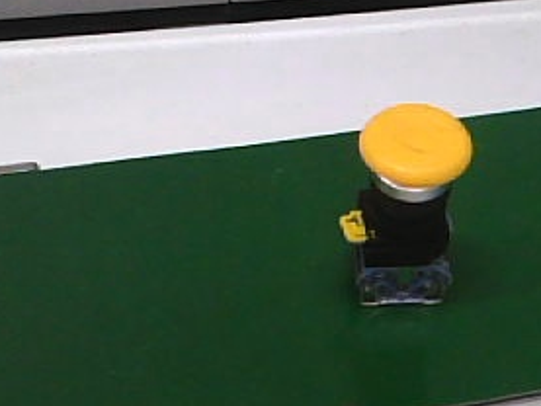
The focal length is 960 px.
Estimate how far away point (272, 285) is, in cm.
37.2
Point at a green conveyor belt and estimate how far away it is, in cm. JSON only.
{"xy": [41, 326], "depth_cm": 35.5}
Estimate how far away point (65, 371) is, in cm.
34.2
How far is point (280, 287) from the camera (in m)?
0.371
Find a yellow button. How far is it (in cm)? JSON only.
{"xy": [415, 143], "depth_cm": 32.1}
